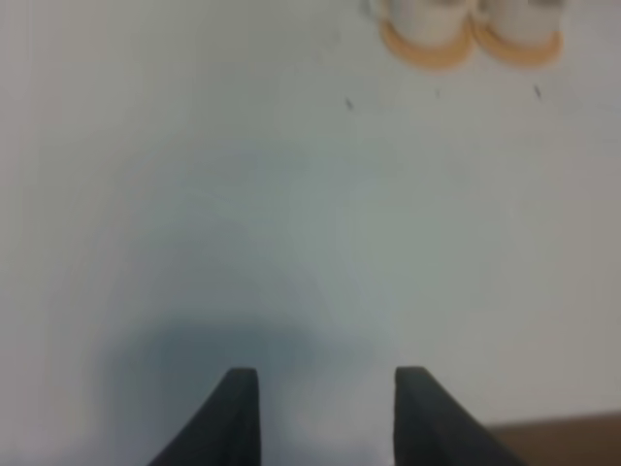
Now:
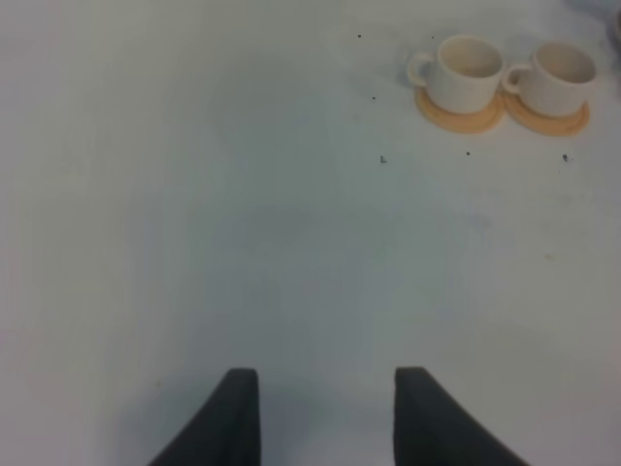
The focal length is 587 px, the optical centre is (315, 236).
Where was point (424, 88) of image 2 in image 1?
[389, 20]
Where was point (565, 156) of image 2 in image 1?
[537, 88]
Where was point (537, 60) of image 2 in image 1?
out of view
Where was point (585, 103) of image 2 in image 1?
[557, 29]
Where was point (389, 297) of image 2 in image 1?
[362, 248]
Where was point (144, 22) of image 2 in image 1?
out of view
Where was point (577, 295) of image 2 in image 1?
[552, 234]
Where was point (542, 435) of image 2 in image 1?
[520, 378]
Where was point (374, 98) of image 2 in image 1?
[337, 34]
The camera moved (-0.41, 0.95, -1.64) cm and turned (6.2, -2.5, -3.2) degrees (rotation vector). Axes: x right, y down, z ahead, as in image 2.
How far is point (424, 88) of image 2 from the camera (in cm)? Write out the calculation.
In image 1: (389, 20)
Lens distortion: small
With the camera's turn undone = (389, 20) rotated by (-6.2, 2.5, 3.2) degrees = (422, 93)
Parallax in y = 93 - 88 = 5 px, too small to triangulate
Depth by eye ~ 47.8 cm
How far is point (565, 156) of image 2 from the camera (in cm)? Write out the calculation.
In image 1: (537, 88)
Lens distortion: small
With the camera's turn undone = (537, 88) rotated by (-6.2, 2.5, 3.2) degrees = (568, 165)
Parallax in y = 165 - 156 = 9 px, too small to triangulate
Depth by eye ~ 46.3 cm
